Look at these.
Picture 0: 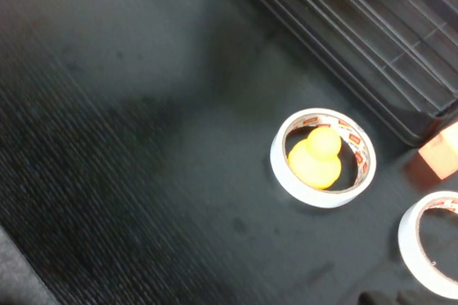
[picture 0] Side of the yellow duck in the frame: right.
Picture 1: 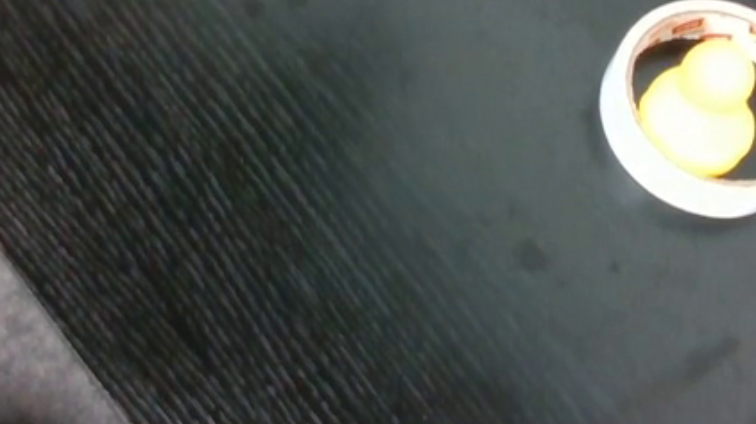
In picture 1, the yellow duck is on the right.
